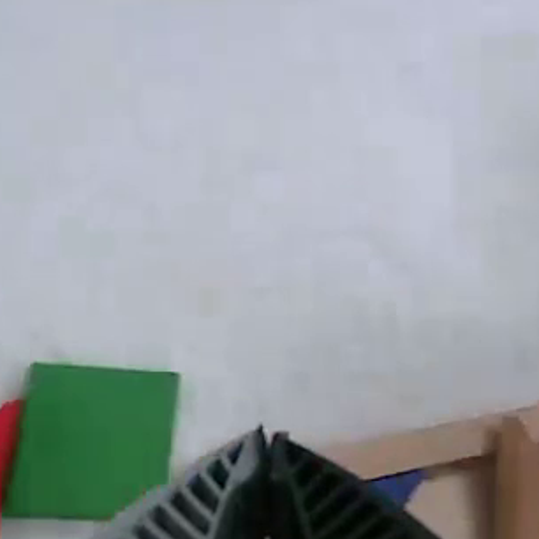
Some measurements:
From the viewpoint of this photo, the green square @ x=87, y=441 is 18.3 centimetres away.
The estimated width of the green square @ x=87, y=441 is 3.5 centimetres.
